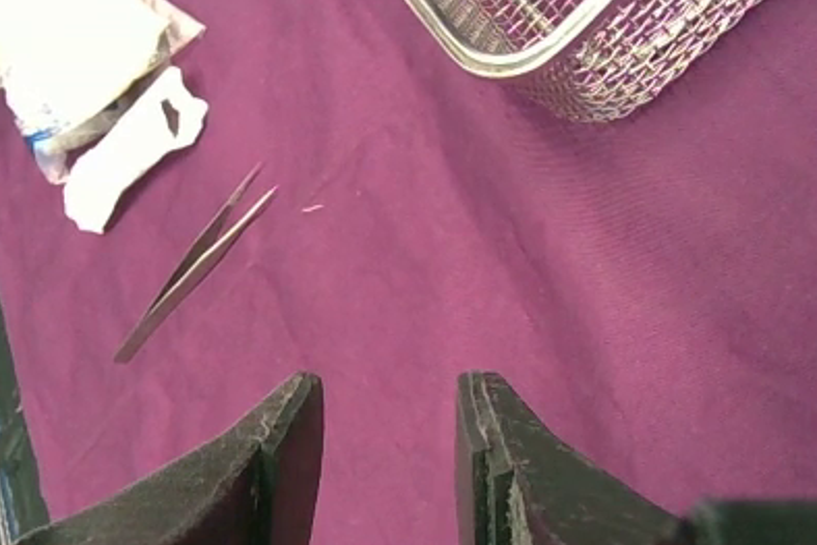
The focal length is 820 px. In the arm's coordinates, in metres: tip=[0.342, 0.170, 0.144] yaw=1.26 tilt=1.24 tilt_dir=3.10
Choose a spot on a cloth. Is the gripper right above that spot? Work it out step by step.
Cloth: at (799, 280)
Spot straight below the gripper: (643, 435)
Error right in the picture ≈ 0.049 m
Error up in the picture ≈ 0.040 m
Picture right, in the arm's axes = (cos(yaw), sin(yaw)) = (cos(1.26), sin(1.26)) = (0.306, 0.952)
Picture up, in the arm's axes = (-sin(yaw), cos(yaw)) = (-0.952, 0.306)
Move = error right × picture right + error up × picture up = 0.049 × (0.306, 0.952) + 0.040 × (-0.952, 0.306) = (-0.023, 0.059) m
Target = tip + move = (0.342, 0.170) + (-0.023, 0.059) = (0.319, 0.229) m
Distance to move = √((-0.023)² + 0.059²) = 0.063 m
Lined up (within 0.02 m)? 0.063 ≥ 0.02, so no
